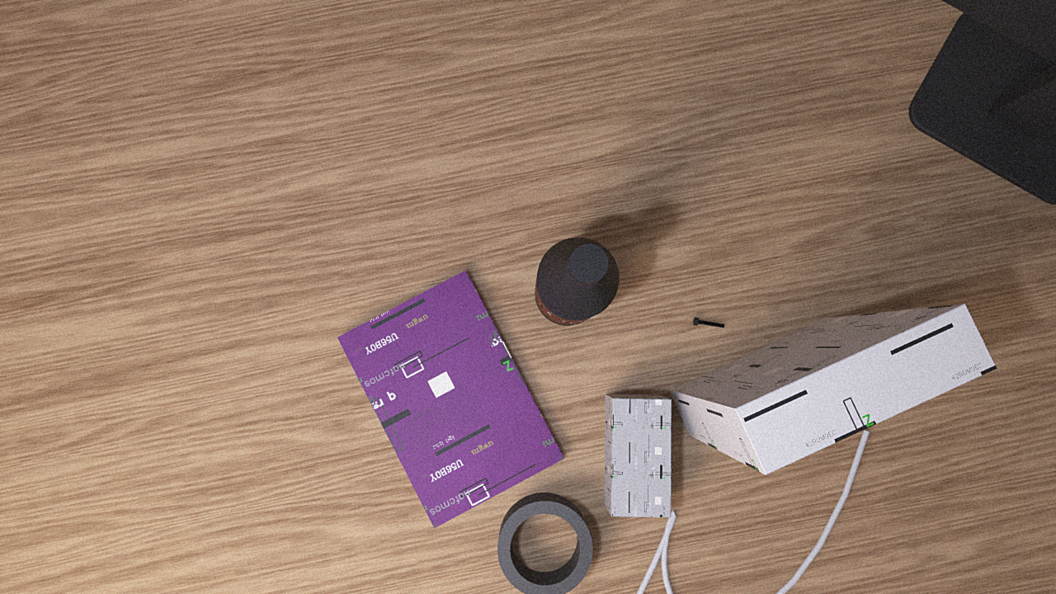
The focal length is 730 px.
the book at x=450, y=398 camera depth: 32.7 inches
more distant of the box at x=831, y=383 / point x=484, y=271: point x=484, y=271
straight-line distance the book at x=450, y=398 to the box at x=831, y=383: 16.4 inches
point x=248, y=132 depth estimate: 34.2 inches
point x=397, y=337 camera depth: 32.9 inches
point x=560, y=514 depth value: 31.1 inches
